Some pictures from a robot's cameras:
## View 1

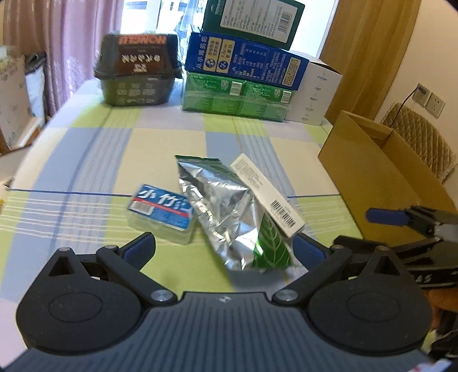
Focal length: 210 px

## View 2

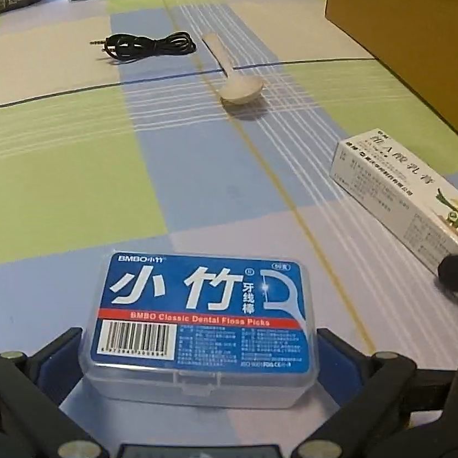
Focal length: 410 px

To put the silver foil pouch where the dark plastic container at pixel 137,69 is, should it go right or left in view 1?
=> Left
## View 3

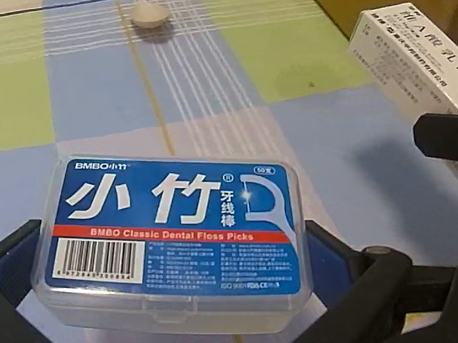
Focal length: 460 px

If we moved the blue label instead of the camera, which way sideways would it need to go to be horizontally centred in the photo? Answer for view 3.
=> Right
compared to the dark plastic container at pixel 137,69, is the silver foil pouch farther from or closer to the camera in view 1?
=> Closer
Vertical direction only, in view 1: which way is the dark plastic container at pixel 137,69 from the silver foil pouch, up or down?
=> Up
